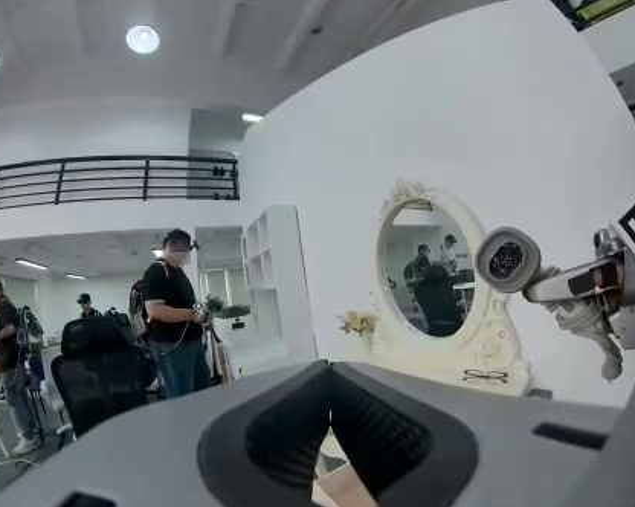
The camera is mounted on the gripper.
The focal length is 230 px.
The spot at pixel [333, 176] closer than the spot at pixel [292, 245]? Answer in JSON.
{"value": true}

I'm trying to figure out if the spot at pixel [269, 202] or the spot at pixel [217, 223] is closer to the camera. Which? Answer in JSON.
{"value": "spot at pixel [269, 202]"}

Distance of the spot at pixel [449, 106] from the lens? Measure in metres. Answer in JSON.
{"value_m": 0.72}

